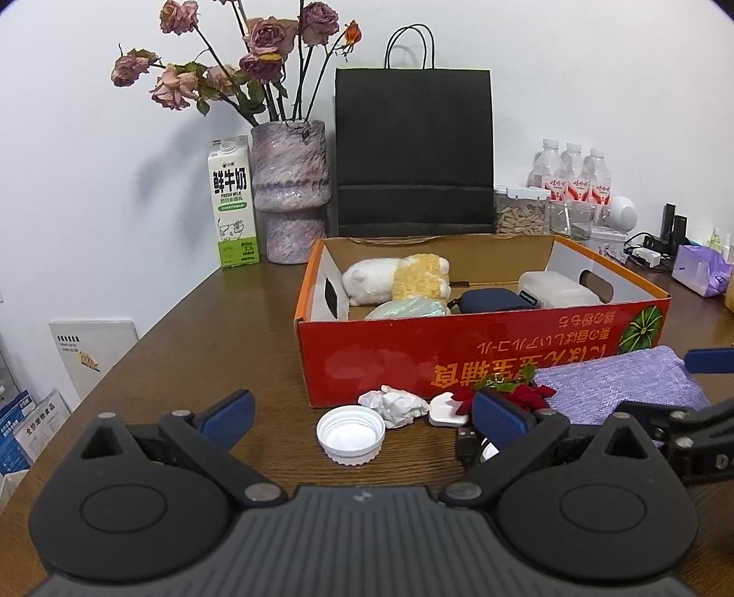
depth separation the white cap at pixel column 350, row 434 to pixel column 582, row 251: 16.8 centimetres
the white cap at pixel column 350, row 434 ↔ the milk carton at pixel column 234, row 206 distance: 48.5 centimetres
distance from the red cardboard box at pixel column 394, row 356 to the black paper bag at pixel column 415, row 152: 39.9 centimetres
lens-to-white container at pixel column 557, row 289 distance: 32.1 centimetres
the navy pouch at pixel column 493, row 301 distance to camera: 32.9 centimetres
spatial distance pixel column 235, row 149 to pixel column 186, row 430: 56.6 centimetres
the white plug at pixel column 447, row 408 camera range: 21.7 centimetres
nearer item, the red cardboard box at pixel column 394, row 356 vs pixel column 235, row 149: The red cardboard box at pixel column 394, row 356
